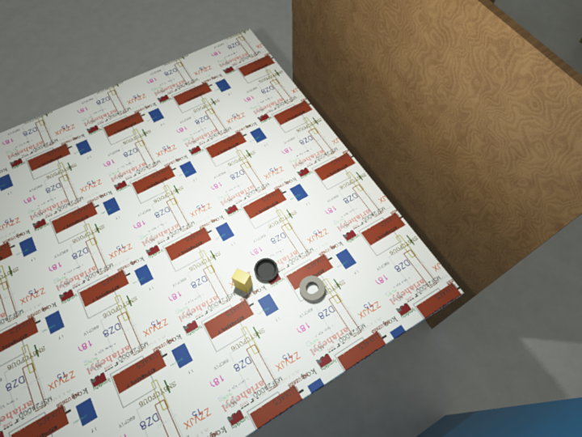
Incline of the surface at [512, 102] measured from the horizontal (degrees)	90°
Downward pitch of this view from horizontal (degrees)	63°
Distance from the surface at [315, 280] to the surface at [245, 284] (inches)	7 inches
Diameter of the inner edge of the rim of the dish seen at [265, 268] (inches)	2 inches
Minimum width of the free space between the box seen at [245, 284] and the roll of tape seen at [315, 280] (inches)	5 inches
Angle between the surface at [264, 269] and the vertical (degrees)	89°
